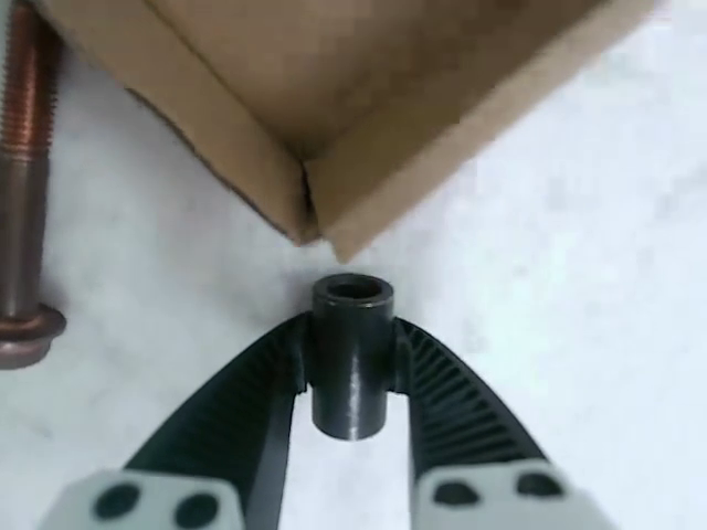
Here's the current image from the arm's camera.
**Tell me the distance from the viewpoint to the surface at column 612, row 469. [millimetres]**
167 millimetres

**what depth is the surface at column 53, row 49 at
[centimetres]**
10.7 centimetres

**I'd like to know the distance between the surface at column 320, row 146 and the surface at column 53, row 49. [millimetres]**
61 millimetres

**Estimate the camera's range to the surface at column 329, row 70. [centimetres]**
11.2 centimetres

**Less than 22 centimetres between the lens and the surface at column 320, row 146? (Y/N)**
Y

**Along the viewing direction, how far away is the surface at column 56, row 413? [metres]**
0.146 metres

